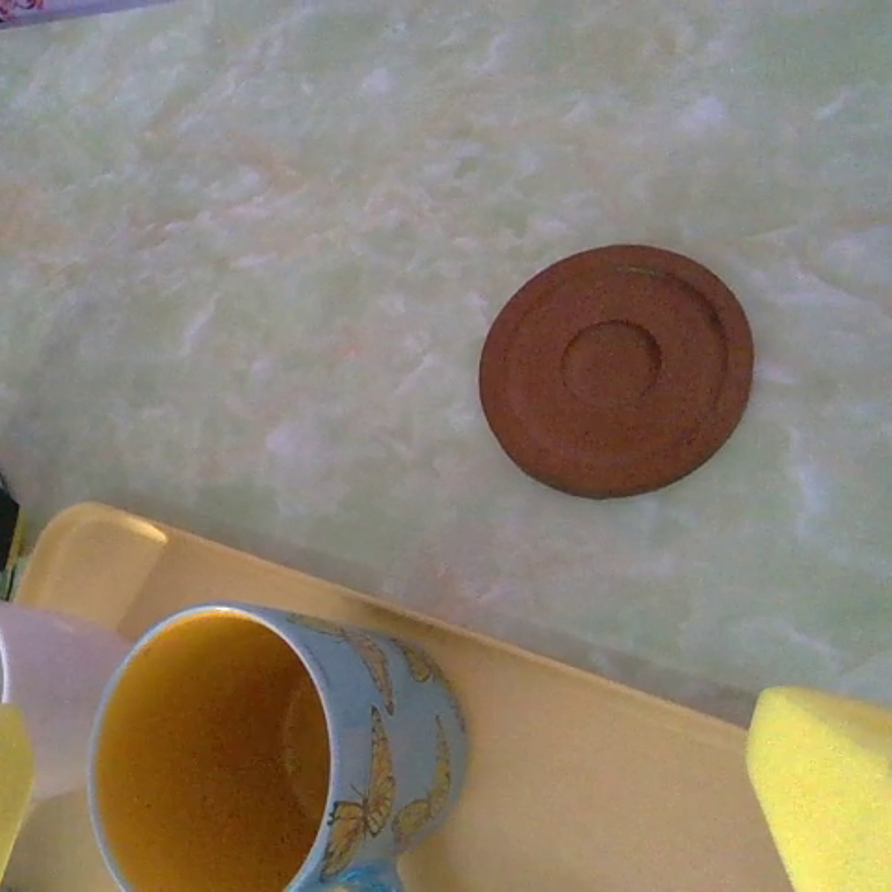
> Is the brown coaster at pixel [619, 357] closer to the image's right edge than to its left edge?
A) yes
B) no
A
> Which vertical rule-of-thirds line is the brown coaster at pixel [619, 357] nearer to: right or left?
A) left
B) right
B
